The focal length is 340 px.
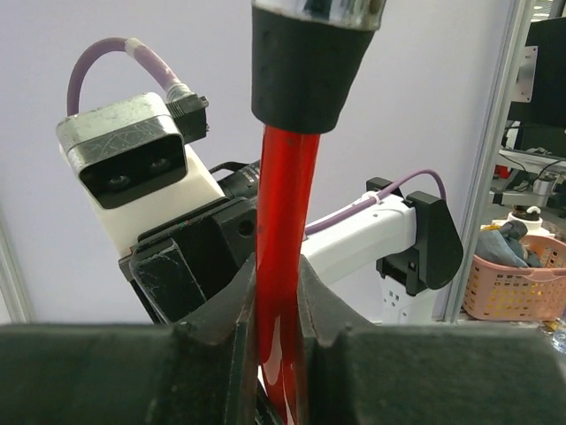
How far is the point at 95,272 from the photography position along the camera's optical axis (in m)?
0.764

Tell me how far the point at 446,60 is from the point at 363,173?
26.8 centimetres

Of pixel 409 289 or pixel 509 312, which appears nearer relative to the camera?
pixel 409 289

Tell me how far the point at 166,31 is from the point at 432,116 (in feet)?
1.760

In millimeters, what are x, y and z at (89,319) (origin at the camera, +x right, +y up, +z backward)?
(-463, -241, -806)

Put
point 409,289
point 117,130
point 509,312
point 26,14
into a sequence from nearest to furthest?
point 117,130 → point 409,289 → point 26,14 → point 509,312

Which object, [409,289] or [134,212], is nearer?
[134,212]

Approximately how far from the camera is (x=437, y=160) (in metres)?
0.733

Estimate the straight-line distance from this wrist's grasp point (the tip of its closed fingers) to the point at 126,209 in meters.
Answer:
0.074

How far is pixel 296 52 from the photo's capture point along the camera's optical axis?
0.067m

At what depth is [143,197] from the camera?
0.159m

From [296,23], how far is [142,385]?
0.210ft

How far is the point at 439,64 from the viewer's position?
0.662 meters

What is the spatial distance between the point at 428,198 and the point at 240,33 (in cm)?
47.0

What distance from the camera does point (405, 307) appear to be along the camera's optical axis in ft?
1.414

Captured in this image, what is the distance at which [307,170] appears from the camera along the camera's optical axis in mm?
84

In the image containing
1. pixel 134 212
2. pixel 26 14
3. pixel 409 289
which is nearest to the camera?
pixel 134 212

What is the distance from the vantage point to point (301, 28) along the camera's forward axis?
6.5cm

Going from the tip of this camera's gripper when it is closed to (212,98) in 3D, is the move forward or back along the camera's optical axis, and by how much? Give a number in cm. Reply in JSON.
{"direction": "forward", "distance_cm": 50.5}

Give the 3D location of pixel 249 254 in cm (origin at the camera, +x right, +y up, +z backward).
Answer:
(-1.6, -1.7, -15.9)

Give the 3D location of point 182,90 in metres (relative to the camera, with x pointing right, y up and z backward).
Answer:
(-0.042, 0.051, -0.139)

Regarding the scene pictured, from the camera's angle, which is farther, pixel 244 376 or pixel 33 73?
pixel 33 73

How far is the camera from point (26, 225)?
0.709 m

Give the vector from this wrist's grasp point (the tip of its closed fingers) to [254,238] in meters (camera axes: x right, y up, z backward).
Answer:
(-0.011, 0.009, -0.010)

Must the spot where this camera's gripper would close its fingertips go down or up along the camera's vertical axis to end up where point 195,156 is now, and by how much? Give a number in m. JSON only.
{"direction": "up", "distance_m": 0.049}

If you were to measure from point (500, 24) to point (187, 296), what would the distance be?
78.1 cm

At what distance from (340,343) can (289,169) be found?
5.0 centimetres
